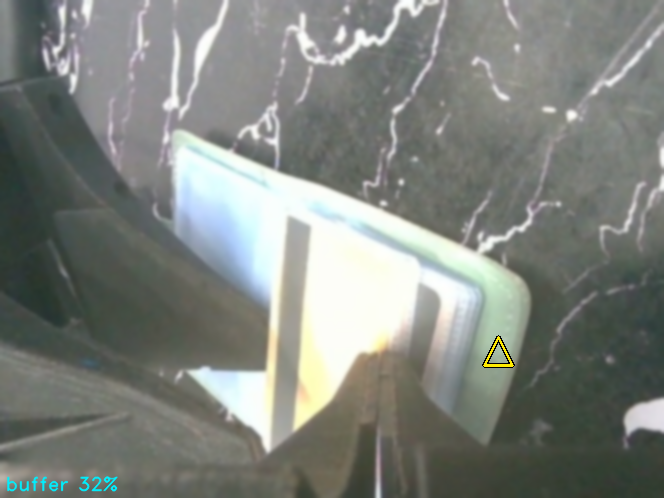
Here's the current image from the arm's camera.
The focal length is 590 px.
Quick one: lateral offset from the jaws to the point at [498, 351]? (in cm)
right by 3.4cm
